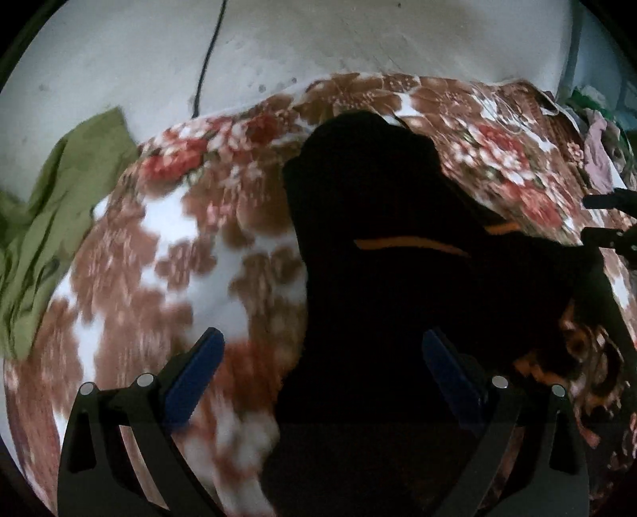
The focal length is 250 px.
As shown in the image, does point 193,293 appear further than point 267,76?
No

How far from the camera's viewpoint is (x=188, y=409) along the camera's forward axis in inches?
2.71

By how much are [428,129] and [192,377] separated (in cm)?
49.0

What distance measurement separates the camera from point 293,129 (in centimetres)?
37.8

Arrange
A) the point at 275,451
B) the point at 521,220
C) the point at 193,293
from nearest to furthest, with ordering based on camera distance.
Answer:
the point at 275,451, the point at 193,293, the point at 521,220

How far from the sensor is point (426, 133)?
375 mm

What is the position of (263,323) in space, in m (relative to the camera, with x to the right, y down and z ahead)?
(-0.056, 0.059, 0.225)

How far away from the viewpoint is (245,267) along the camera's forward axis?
266 millimetres

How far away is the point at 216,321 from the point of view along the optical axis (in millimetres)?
229

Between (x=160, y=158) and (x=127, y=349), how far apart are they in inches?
12.47

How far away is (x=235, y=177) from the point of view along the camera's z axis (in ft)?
1.06

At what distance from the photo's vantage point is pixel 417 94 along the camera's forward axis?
1.290 feet

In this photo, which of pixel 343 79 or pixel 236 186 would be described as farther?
pixel 343 79

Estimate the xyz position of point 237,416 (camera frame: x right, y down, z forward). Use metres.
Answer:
(-0.074, 0.134, 0.173)

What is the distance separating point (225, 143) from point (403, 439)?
46.0 cm

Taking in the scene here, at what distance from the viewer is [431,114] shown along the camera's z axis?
1.283 ft

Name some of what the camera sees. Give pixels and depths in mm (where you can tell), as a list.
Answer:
- floral blanket (167, 247): 279 mm
- black garment (378, 223): 262 mm
- black cable (206, 59)
- green garment (52, 211)

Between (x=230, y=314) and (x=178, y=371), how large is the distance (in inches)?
6.50
